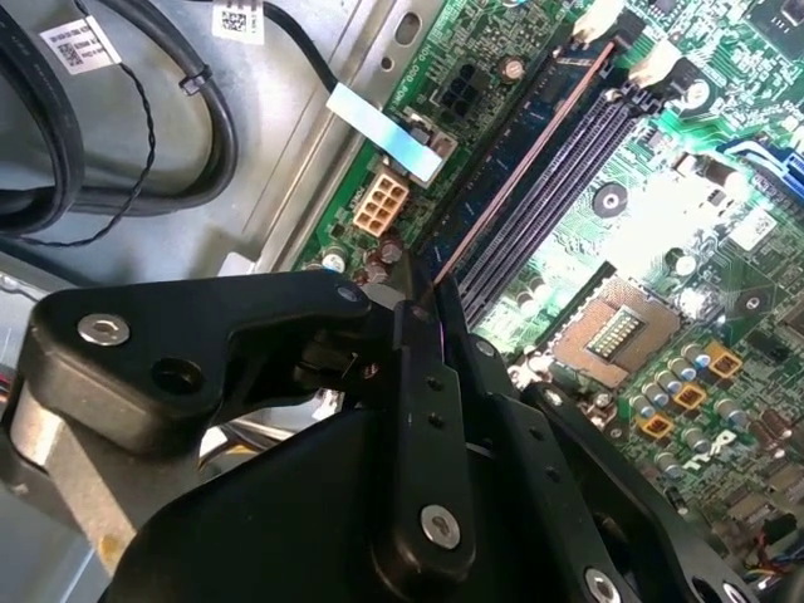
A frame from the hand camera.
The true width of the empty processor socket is 39 mm.
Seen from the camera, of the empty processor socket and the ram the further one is the empty processor socket.
